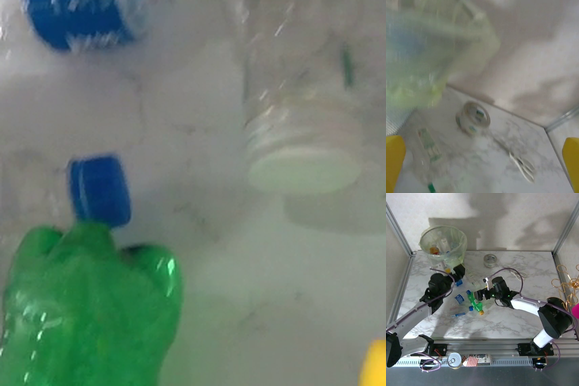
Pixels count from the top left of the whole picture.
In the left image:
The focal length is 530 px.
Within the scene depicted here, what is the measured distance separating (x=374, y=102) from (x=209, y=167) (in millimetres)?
72

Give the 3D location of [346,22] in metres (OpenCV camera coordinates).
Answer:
(0.056, -0.064, 0.207)

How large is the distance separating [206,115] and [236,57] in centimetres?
3.4

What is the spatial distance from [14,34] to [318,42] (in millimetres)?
146

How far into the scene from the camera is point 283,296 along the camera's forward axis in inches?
8.21

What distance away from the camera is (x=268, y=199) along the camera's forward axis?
8.86 inches

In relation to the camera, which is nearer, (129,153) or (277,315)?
(277,315)

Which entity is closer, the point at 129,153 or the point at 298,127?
the point at 298,127

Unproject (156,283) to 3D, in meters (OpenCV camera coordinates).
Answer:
(-0.013, 0.030, 0.182)

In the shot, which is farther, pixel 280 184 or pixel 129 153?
pixel 129 153

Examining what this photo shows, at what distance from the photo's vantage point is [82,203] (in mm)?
199

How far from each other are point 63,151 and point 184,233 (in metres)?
0.08

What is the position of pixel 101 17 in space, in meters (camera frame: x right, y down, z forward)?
(-0.042, -0.081, 0.238)

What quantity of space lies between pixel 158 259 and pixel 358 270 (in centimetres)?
7.4

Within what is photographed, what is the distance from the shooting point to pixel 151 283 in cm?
18.1

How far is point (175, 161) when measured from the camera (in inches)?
9.51

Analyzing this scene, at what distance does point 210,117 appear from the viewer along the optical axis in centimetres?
24.7

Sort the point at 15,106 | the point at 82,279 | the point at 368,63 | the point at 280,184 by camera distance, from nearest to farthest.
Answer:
the point at 82,279 < the point at 280,184 < the point at 368,63 < the point at 15,106

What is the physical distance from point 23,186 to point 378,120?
0.14 m

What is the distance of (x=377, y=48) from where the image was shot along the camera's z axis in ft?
0.80

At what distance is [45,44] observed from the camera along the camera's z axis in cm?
25.6

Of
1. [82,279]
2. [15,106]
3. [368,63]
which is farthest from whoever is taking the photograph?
[15,106]

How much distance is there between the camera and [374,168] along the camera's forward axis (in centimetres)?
22.2
